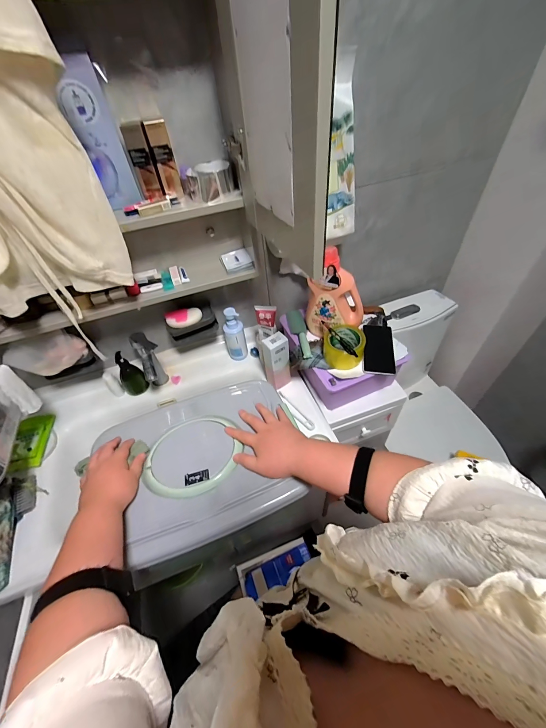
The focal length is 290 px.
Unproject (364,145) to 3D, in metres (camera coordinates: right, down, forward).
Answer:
(0.221, -0.529, 0.706)

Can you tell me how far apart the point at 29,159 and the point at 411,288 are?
43.19 inches

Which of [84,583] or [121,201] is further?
[121,201]

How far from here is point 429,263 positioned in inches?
40.68

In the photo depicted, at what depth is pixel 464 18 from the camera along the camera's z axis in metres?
0.606

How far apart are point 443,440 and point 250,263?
3.577ft

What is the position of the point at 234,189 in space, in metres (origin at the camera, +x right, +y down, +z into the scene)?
(-0.081, -0.365, 0.610)

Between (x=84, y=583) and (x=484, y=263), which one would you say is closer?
(x=84, y=583)

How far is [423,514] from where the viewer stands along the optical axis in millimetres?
323

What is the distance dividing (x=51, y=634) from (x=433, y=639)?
1.031 feet

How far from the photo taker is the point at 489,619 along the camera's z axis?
0.576 ft

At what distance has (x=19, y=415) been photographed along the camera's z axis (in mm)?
634

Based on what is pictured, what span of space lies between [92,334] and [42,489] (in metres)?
0.404

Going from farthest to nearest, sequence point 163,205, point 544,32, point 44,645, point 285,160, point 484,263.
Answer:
1. point 484,263
2. point 544,32
3. point 163,205
4. point 285,160
5. point 44,645

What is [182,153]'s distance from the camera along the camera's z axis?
0.601m

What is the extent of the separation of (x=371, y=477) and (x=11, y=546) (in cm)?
74.4

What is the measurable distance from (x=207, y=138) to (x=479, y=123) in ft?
2.448

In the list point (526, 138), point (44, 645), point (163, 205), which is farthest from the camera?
point (526, 138)

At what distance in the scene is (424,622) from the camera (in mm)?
202

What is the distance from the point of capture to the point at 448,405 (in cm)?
120.0

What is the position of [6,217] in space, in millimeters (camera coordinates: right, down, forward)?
(-407, -224, 446)

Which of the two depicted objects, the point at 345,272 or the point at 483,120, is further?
the point at 483,120

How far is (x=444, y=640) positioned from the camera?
186 millimetres
